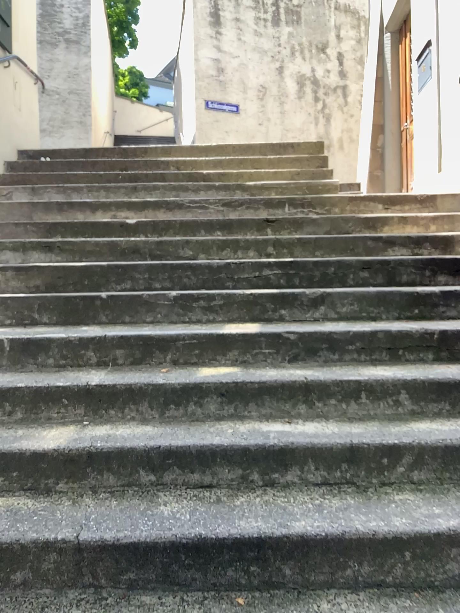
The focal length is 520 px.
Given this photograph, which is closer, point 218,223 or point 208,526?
point 208,526

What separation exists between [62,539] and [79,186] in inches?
128

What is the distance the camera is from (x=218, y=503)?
1.61 meters

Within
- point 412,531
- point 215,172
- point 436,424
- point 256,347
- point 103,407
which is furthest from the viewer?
point 215,172

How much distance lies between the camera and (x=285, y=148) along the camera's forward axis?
4.81 meters

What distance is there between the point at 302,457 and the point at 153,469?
20.2 inches

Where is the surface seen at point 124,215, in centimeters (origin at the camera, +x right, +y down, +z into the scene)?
(-75, -63, 365)

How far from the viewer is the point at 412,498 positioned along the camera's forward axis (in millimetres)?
1619

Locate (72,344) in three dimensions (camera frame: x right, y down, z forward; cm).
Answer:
(-75, 19, 241)

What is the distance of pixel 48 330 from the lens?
250cm

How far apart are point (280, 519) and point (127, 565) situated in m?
0.45

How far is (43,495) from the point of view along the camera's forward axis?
167 cm

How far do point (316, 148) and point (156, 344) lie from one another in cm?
311

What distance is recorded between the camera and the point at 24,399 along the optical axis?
81.8 inches

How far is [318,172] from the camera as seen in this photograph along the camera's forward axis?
4.50m

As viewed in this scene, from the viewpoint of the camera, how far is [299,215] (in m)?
3.60

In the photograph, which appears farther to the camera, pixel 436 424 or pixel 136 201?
pixel 136 201

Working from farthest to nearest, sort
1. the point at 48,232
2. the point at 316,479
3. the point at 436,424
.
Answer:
the point at 48,232
the point at 436,424
the point at 316,479

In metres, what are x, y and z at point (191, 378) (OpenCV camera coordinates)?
(-0.16, 0.31, 2.14)

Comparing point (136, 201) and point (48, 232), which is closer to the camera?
point (48, 232)

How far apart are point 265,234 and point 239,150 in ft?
5.95

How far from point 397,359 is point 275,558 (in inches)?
44.3

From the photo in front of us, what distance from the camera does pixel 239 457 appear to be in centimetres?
177
